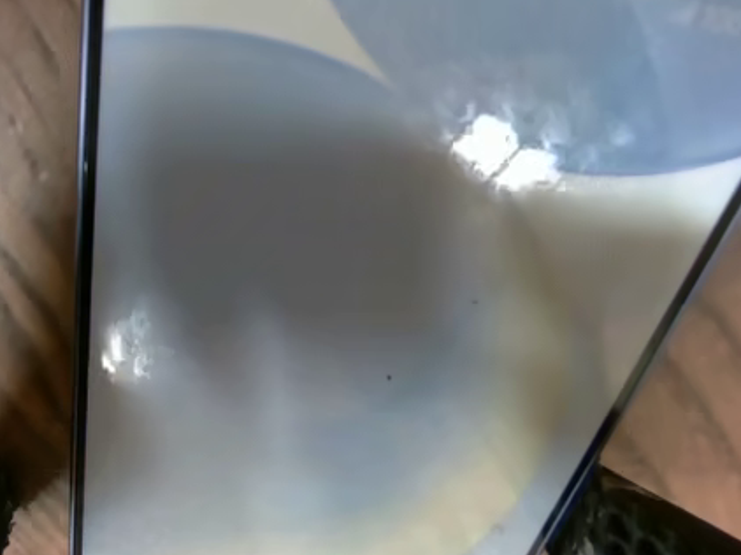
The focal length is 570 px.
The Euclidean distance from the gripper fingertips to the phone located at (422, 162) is 57 mm.
